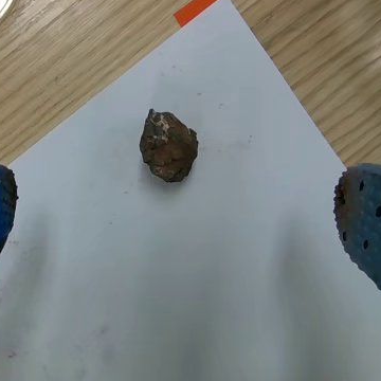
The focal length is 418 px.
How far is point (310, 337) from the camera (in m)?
0.18
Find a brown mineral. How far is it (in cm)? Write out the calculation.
Position in the image: (168, 145)
Edge pixels: (154, 174), (179, 120)
Apparent span = sqrt((179 - 154)**2 + (174 - 120)**2) = 60 px
Physical span ~ 2.1 cm
Depth = focal length * physical span / apparent span = 418 * 2.1 / 60 = 14.6 cm
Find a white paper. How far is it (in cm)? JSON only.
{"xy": [222, 294], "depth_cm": 17.0}
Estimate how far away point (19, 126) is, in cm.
15.5
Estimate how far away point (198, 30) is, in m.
0.16
